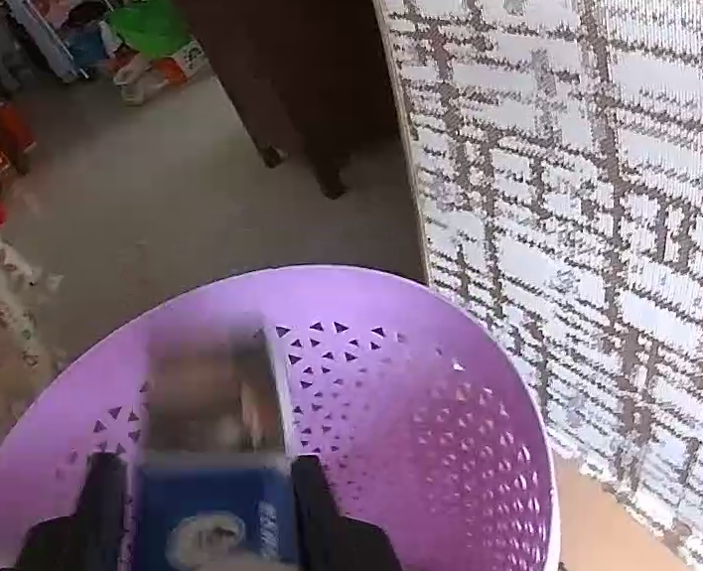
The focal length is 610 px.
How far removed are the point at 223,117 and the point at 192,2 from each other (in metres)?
0.93

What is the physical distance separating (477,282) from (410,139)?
0.12 meters

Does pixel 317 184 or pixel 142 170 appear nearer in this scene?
pixel 317 184

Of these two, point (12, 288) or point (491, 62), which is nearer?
point (491, 62)

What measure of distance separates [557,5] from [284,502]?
0.984 ft

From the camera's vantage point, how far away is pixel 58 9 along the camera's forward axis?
3.36 metres

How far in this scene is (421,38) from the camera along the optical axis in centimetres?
39.6

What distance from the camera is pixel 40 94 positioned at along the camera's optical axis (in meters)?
3.76

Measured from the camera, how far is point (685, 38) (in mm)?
246

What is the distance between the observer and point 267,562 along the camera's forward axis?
0.09 m

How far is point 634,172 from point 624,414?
188 millimetres

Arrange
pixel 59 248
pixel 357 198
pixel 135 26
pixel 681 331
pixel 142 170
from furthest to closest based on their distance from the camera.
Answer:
1. pixel 135 26
2. pixel 142 170
3. pixel 59 248
4. pixel 357 198
5. pixel 681 331

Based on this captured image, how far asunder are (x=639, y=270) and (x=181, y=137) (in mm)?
2277

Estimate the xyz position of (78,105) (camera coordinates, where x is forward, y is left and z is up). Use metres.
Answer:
(3.285, 1.587, 1.108)

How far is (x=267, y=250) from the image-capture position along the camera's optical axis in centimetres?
161.2

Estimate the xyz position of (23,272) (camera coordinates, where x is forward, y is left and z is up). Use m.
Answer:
(0.687, 0.409, 0.019)

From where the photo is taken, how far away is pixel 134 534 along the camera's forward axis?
9.4 centimetres

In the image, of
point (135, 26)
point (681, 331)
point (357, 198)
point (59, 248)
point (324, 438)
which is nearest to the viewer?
point (324, 438)

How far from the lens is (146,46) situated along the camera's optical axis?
9.161 ft

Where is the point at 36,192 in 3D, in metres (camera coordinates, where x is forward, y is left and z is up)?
(2.570, 1.461, 0.459)

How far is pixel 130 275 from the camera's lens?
1762mm

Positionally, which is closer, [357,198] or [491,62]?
[491,62]

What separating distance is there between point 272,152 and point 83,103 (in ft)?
6.61
